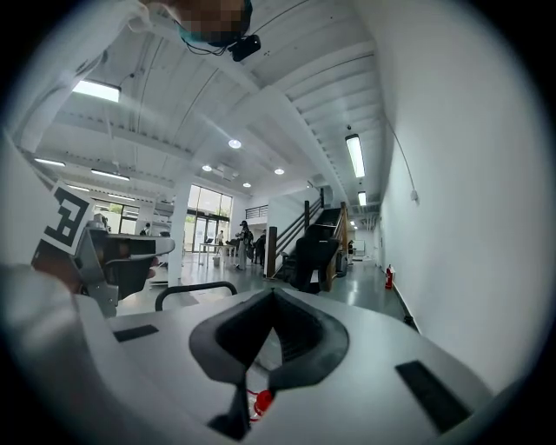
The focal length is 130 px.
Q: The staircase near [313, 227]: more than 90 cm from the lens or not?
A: Yes.
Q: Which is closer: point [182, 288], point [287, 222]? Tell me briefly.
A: The nearer one is point [182, 288].
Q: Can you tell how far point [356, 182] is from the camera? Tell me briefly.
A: About 320 cm.
